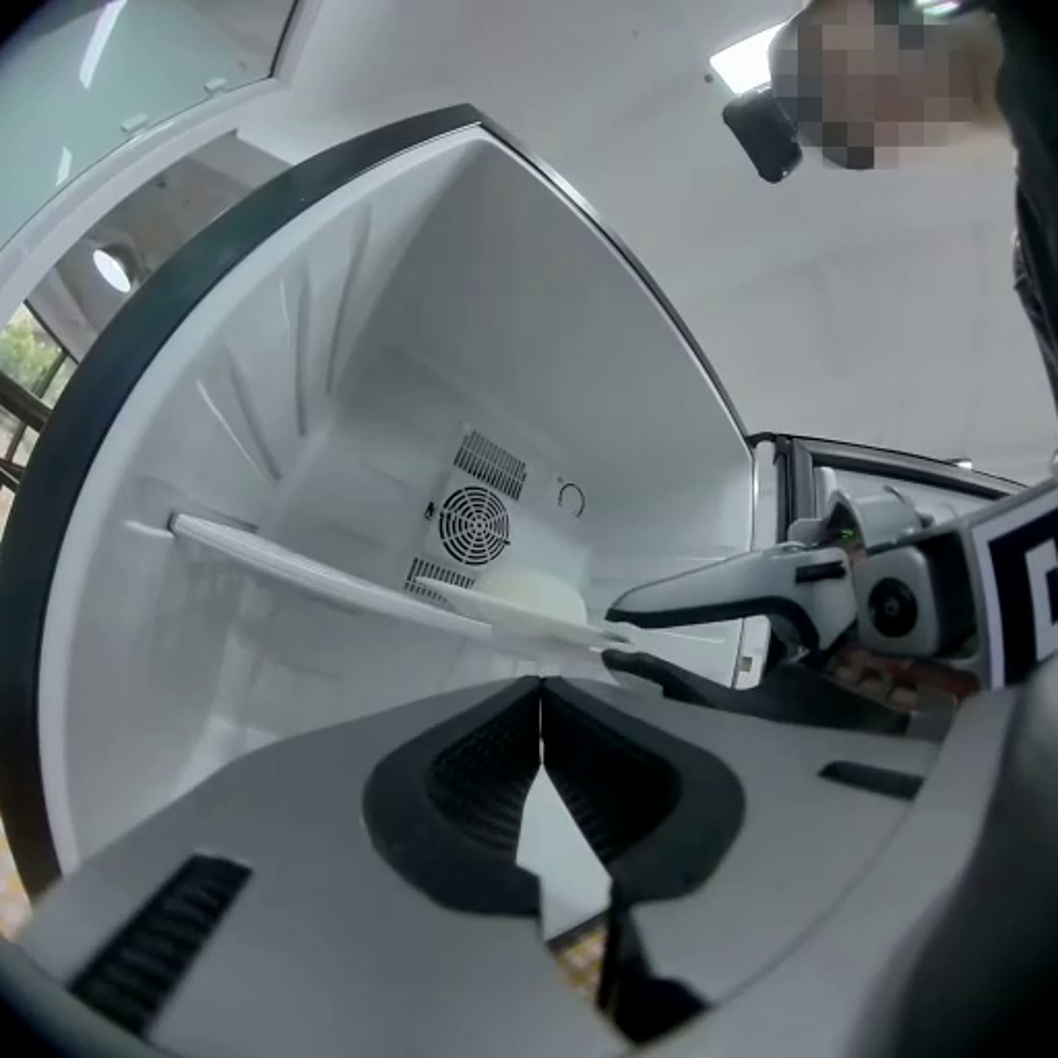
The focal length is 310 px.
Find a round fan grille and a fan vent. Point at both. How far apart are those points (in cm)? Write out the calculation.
Round fan grille: at (476, 523), depth ≈ 31.9 cm
Fan vent: at (486, 461), depth ≈ 33.2 cm
Gap in the image plane ≈ 6.8 cm
Depth gap = 33.2 − 31.9 = 1.3 cm
Straight-line distance = √(gap in the image plane² + depth gap²) = √(6.8² + 1.3²) = 6.9 cm
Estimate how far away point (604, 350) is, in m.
0.231
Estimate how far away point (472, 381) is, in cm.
30.2
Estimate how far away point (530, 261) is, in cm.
17.5
